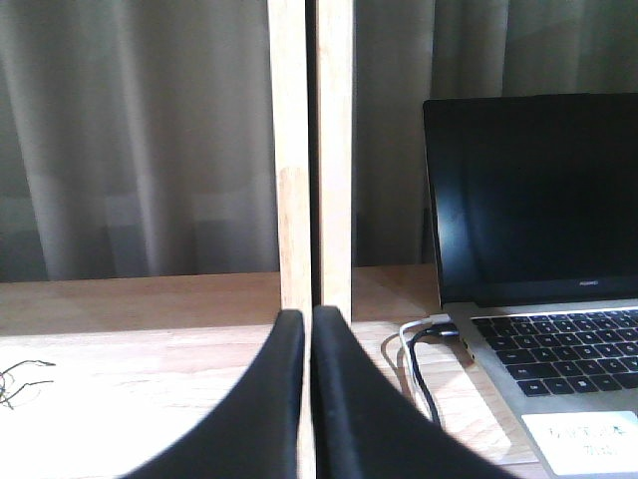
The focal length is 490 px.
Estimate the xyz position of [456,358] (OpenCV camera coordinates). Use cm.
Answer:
(12.8, 12.2, 43.4)

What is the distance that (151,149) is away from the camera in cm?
62.2

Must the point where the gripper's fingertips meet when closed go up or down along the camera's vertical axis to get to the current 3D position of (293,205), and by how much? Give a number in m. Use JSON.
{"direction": "up", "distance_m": 0.038}

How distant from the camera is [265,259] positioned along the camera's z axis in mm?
670

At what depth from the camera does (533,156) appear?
0.520m

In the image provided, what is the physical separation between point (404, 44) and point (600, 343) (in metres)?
0.388

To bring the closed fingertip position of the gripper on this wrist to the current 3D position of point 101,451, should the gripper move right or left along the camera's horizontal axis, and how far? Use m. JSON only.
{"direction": "left", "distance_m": 0.144}

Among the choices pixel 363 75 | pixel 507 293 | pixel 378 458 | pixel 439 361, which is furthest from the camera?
pixel 363 75

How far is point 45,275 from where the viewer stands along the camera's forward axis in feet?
2.143

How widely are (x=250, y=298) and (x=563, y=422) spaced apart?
0.325 meters

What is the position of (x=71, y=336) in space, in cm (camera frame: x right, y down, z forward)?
(-23.2, 11.4, 48.5)

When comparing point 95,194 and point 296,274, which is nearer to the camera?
point 296,274

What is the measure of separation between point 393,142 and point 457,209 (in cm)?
15.8

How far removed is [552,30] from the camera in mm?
613

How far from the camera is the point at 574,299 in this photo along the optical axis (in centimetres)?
50.3

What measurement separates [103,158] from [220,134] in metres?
0.149

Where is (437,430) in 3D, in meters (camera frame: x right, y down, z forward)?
(0.018, 0.029, 0.070)

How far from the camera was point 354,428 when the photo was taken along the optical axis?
0.228 feet

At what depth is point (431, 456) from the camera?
0.062m

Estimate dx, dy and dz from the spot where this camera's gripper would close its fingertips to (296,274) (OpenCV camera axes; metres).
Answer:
(-0.008, 0.002, 0.167)

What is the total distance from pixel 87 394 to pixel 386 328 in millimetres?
268

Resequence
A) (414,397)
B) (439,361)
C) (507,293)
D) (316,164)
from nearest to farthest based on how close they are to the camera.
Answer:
1. (316,164)
2. (414,397)
3. (439,361)
4. (507,293)

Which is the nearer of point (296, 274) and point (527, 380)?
point (296, 274)

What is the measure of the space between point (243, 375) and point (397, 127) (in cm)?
57.1

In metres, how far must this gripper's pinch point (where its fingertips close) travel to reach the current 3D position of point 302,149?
0.156

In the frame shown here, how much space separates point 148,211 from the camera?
64.1 centimetres

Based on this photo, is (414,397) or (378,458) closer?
(378,458)
